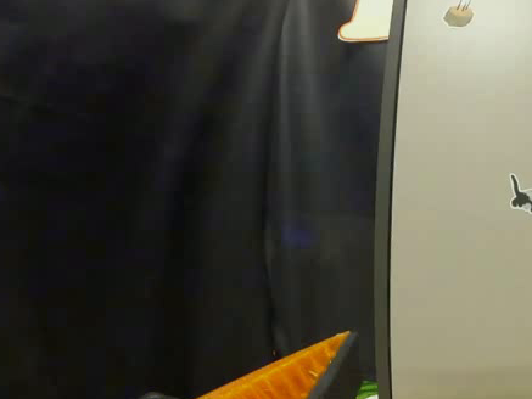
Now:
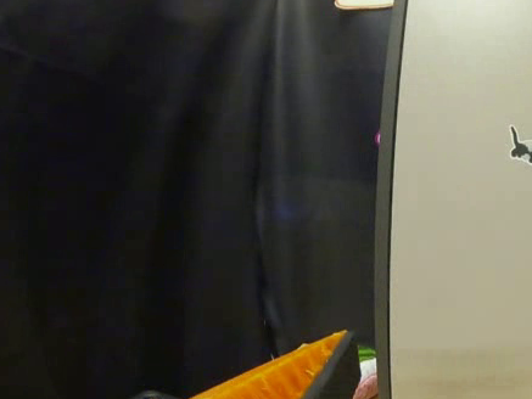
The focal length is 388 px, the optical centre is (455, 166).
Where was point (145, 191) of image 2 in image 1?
[150, 229]
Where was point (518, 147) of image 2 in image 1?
[518, 196]
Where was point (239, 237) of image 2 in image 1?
[247, 271]
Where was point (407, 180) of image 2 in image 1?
[405, 230]
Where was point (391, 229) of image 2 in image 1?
[390, 278]
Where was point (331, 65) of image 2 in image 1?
[336, 100]
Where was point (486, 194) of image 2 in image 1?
[486, 243]
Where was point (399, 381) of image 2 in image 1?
out of view
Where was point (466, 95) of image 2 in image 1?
[464, 141]
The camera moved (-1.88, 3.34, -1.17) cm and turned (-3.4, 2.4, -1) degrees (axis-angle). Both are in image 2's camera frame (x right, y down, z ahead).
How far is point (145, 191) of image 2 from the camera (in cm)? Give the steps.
In image 1: (150, 229)
Lens distortion: too large to triangulate
Estimated depth ≈ 47.7 cm
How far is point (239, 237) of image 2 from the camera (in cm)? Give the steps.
In image 1: (247, 271)
Lens distortion: too large to triangulate
Estimated depth ≈ 75.5 cm
